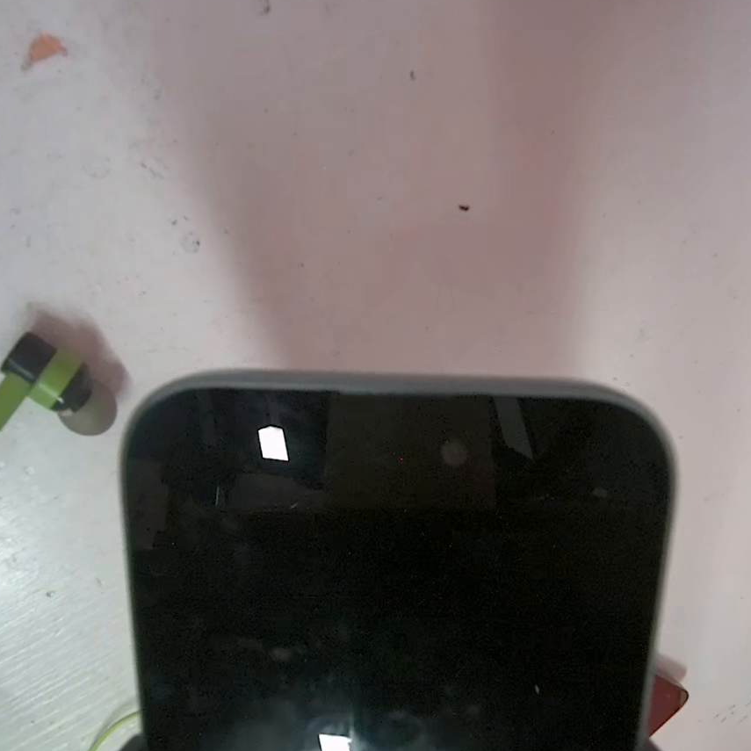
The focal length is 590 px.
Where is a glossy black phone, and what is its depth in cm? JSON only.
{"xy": [389, 647], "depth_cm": 8.1}
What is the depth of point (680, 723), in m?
0.415
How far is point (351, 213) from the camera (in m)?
0.142
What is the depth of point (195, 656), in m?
0.083
